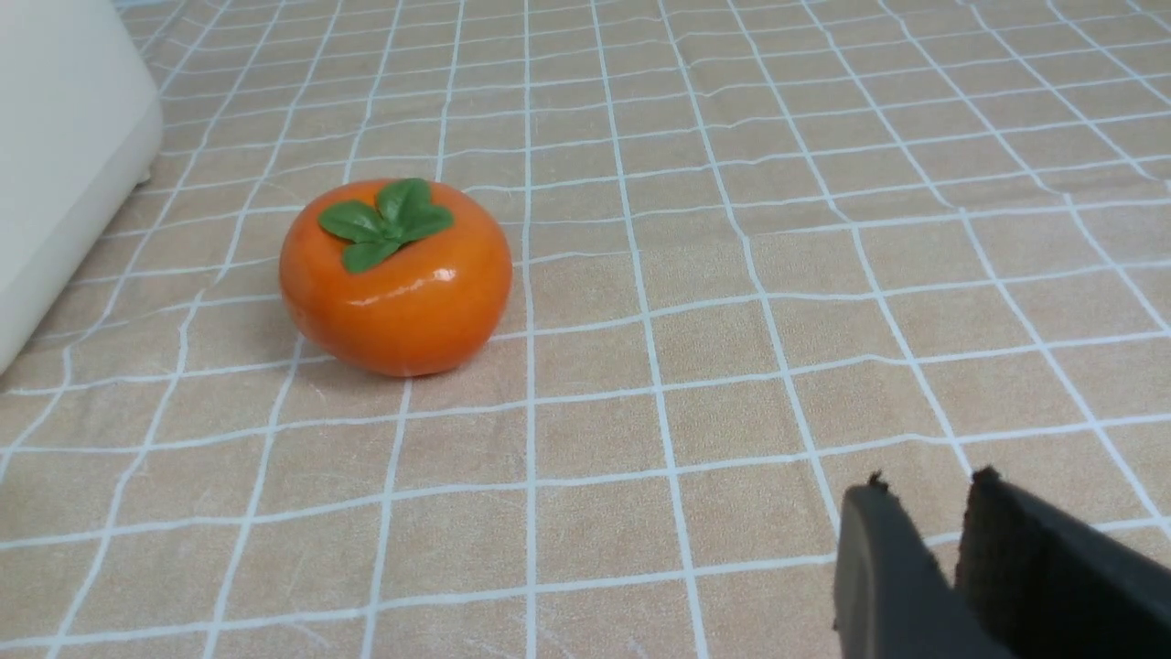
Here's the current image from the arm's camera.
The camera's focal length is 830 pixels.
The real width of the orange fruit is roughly 3 inches.
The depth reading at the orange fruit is 12 inches.
